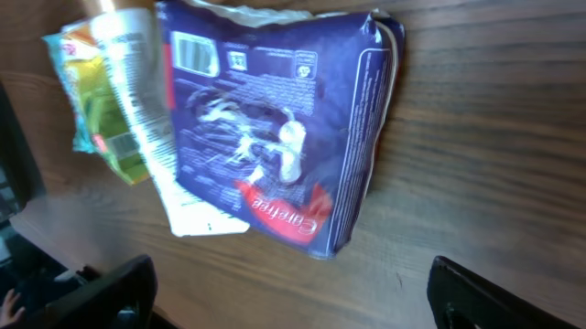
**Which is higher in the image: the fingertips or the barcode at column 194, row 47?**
the barcode at column 194, row 47

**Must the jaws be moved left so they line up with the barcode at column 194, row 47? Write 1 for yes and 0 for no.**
1

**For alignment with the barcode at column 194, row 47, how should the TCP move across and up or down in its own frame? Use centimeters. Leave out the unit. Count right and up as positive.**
(-5.0, 6.2)

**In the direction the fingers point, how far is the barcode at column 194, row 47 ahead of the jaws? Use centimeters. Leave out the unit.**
9.2

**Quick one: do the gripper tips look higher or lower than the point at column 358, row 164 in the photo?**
lower

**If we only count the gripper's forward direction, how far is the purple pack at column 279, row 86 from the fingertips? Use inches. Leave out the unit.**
2.6

